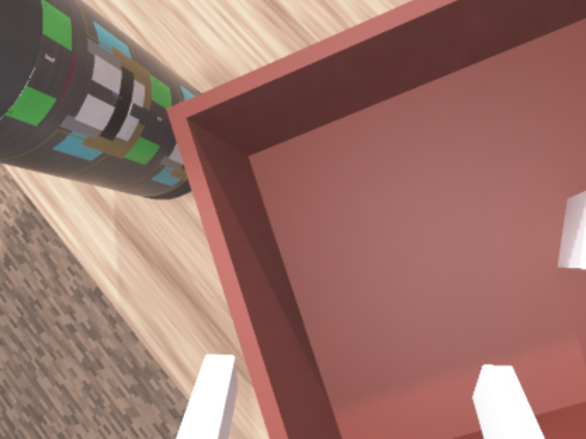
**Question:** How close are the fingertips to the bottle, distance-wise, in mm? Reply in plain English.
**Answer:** Distance from the claw tips to the bottle is estimated at 122 millimetres.

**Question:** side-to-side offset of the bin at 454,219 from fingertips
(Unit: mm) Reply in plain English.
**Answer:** Taken left-right from the claw, the bin is located 52 millimetres right.

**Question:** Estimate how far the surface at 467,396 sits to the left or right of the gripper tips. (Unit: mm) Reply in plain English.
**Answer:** The TCP must translate sideways to align with the surface at 467,396, by 57 millimetres right.

